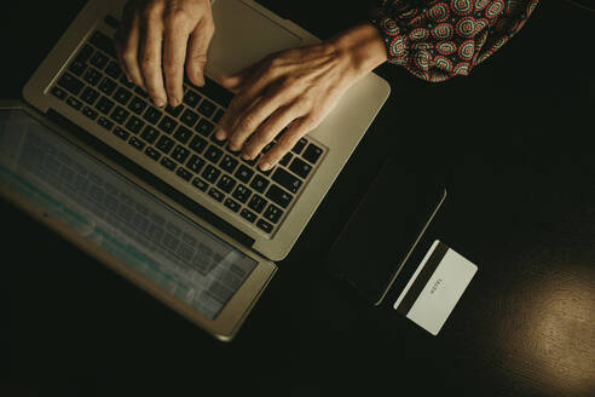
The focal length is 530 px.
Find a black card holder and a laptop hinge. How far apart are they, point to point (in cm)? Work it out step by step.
Black card holder: pixel (388, 231), depth: about 53.9 cm
Laptop hinge: pixel (150, 178), depth: about 57.2 cm
Gap across the image: about 25.9 cm
Depth gap = 57.2 - 53.9 = 3.3 cm
Total distance = sqrt(gap across the image^2 + depth gap^2) = sqrt(25.9^2 + 3.3^2) = 26.1 cm
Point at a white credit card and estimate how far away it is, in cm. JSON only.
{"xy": [435, 287], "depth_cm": 54.3}
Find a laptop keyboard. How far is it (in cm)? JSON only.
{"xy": [185, 137], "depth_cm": 54.7}
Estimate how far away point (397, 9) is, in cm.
54.8
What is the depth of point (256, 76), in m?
0.545
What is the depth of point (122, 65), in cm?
54.5
